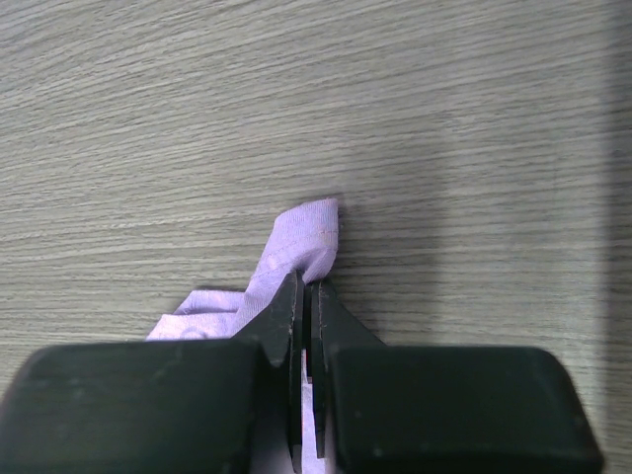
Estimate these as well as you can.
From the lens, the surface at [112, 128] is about 177 millimeters away.
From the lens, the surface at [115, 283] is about 187 millimeters away.
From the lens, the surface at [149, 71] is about 166 millimeters away.
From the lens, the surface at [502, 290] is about 129 millimeters away.
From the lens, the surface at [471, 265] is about 132 millimeters away.
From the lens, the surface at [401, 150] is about 135 millimeters away.
